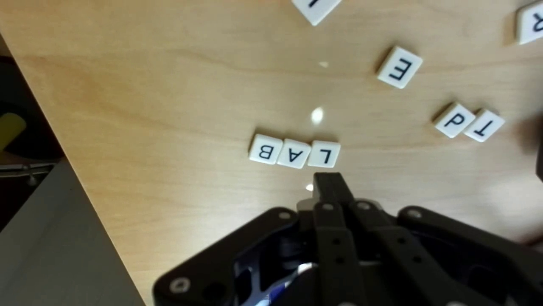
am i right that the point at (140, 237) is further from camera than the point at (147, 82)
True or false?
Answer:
True
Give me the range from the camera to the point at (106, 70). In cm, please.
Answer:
About 16.4 cm
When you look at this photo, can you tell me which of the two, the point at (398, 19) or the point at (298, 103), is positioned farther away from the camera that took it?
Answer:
The point at (298, 103)
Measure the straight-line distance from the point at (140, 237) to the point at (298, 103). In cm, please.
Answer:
About 16.7 cm
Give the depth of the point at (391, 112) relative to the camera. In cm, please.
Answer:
About 19.2 cm
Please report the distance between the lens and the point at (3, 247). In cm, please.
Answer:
About 82.1 cm
